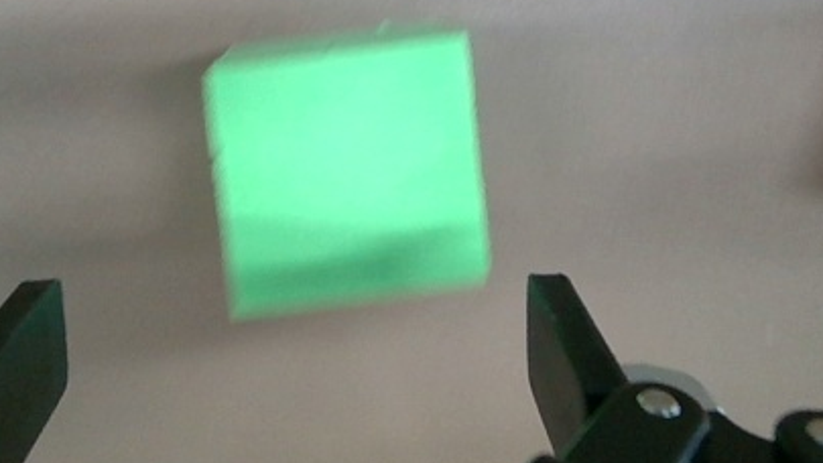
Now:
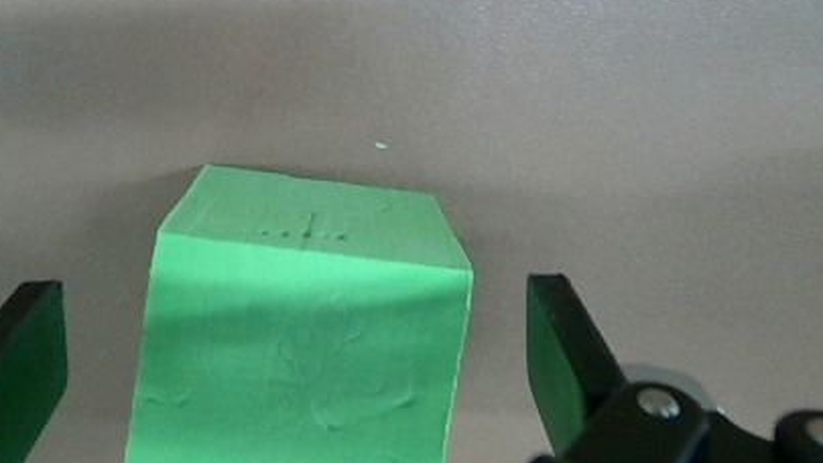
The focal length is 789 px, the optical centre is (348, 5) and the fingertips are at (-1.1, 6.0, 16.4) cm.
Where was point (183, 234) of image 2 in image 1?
[226, 72]
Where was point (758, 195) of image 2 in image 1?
[717, 51]
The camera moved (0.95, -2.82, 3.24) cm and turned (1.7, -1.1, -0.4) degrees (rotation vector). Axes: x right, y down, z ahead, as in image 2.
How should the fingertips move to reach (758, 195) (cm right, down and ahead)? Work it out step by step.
In image 1: (717, 51)
Lens distortion: small
Without the rotation = (717, 51) rotated by (-1.7, 1.1, 0.4) degrees = (736, 78)
Parallax in y = 78 - 195 = -117 px
Pixels from centre = 78 - 5 = 73 px
Depth = (focal length * move down - pixels from centre * move ahead) / parallax = (789 * (-2.82) - 73 * 3.24) / (-117) = (-2224.98 - 236.52) / (-117) = -2461.5 / (-117) = 21.0 cm
Right of the camera = (x - centre x) * depth / focal length = (758 - 348) * 21.0 / 789 = 10.9 cm
Down from the camera = (y - centre y) * depth / focal length = (195 - 5) * 21.0 / 789 = 5.1 cm
From the fingertips = (right, down, depth) - fingertips = (10.9, 5.1, 21.0) - (-1.1, 6.0, 16.4) = (12.0, -0.9, 4.6) cm
If I closed now, would that point be between the fingertips? no
